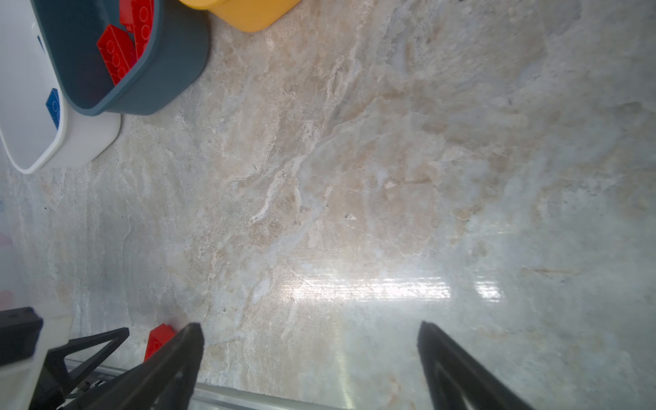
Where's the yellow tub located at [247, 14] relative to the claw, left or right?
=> Left.
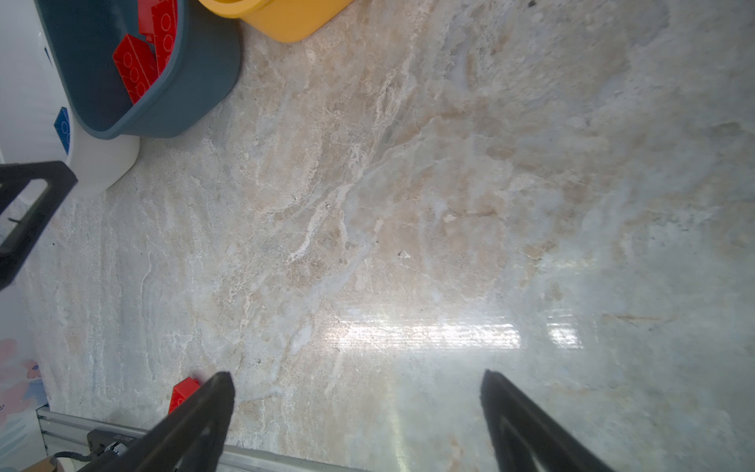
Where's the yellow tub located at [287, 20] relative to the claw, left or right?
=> Left.
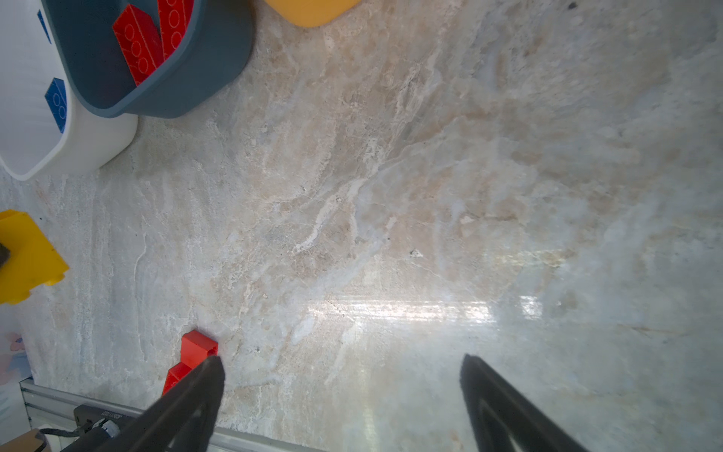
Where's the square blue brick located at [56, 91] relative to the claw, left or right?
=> Left.
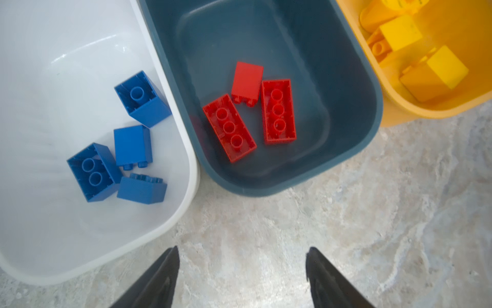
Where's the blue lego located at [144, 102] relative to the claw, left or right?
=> Left.
